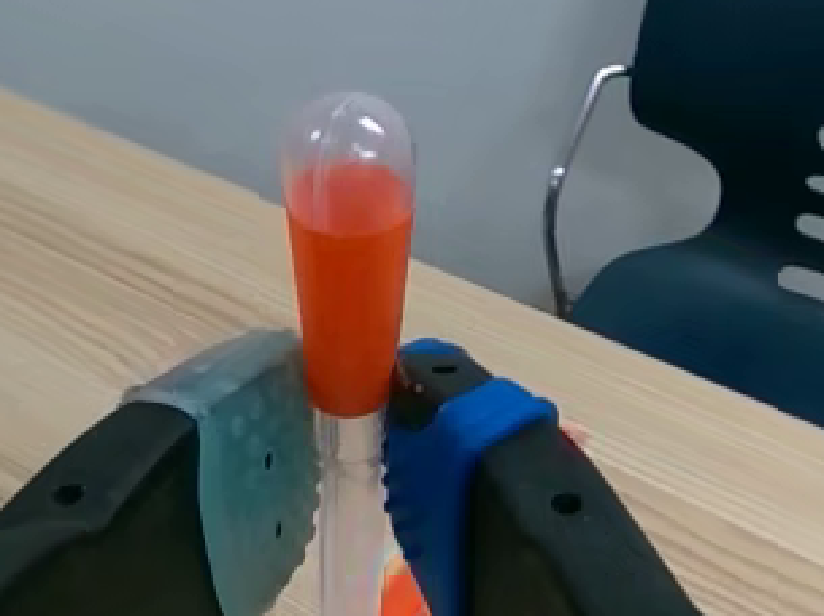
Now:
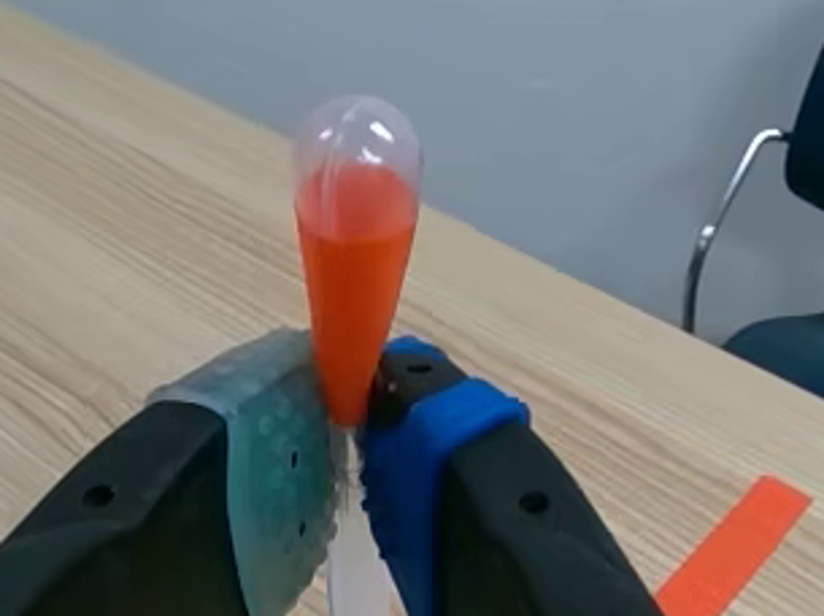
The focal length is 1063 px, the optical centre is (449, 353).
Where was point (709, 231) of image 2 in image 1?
[559, 171]
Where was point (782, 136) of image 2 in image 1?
[624, 70]
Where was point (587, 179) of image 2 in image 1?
[446, 127]
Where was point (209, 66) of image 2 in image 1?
[53, 45]
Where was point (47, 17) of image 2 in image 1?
out of view
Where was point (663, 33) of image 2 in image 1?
out of view
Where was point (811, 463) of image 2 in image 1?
[588, 404]
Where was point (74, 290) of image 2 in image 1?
out of view
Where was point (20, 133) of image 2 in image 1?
out of view
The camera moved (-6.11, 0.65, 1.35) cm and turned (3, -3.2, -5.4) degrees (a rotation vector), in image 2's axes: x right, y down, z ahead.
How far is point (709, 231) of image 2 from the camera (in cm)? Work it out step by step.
Same point in image 1: (559, 171)
Lens distortion: small
Without the rotation = (559, 171) rotated by (-3, 3.2, 5.4) degrees = (632, 241)
Disparity in x = 632 - 709 = -77 px
Pixels from centre = 632 - 449 = 183 px
Depth = (focal length · move right - pixels from centre · move ahead) / disparity = (1063 · (-6.11) - 183 · 1.35) / (-77) = (-6494.93 - 247.05) / (-77) = -6741.98 / (-77) = 87.6 cm
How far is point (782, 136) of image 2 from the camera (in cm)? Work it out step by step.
Same point in image 1: (624, 70)
Lens distortion: small
Without the rotation = (624, 70) rotated by (-3, 3.2, 5.4) degrees = (706, 146)
Disparity in x = 706 - 782 = -76 px
Pixels from centre = 706 - 449 = 257 px
Depth = (focal length · move right - pixels from centre · move ahead) / disparity = (1063 · (-6.11) - 257 · 1.35) / (-76) = (-6494.93 - 346.95) / (-76) = -6841.88 / (-76) = 90.0 cm
